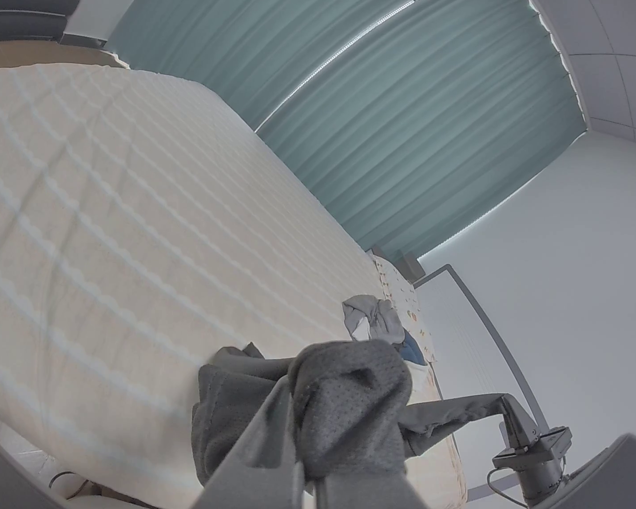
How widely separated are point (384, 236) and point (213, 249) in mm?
1729

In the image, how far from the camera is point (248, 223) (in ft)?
1.976

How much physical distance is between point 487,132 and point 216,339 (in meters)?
2.134

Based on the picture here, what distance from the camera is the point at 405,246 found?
6.660ft

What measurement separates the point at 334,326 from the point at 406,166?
1.450 meters

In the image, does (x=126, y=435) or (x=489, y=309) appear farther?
(x=489, y=309)

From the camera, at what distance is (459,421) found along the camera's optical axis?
21.2 centimetres

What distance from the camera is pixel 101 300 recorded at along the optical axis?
0.212 metres

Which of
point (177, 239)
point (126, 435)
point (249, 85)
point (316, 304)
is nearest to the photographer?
point (126, 435)

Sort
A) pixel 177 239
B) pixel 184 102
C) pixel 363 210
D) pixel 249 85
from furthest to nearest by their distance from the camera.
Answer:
pixel 363 210 > pixel 249 85 > pixel 184 102 > pixel 177 239

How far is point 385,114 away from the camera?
4.725 ft

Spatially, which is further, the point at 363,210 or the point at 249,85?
the point at 363,210

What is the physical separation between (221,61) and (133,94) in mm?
1211

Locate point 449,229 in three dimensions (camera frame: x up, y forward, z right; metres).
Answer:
(0.223, 1.882, 1.167)

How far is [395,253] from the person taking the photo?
207.4 cm

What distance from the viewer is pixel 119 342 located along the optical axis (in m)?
0.207

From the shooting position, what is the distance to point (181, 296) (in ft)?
1.049

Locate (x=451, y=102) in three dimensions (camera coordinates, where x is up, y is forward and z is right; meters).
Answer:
(1.090, 1.350, 0.966)

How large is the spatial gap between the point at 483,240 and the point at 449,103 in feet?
3.468

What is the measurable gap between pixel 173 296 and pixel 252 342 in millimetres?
152

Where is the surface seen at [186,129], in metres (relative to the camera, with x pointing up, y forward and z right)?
(0.404, 0.615, -0.416)

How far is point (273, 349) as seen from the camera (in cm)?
41.1
